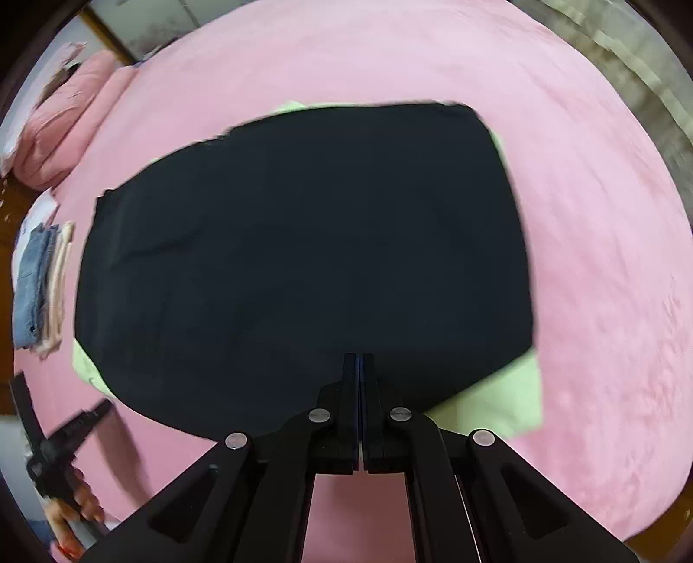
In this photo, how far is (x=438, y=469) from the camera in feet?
0.19

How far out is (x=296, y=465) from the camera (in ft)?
0.21

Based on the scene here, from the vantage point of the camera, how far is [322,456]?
2.84 inches

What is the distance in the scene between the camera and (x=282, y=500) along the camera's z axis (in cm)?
5.0

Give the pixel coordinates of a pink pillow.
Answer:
(65,117)

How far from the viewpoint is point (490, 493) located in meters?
0.05

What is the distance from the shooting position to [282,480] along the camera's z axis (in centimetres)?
5.7

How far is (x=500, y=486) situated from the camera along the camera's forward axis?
0.164ft
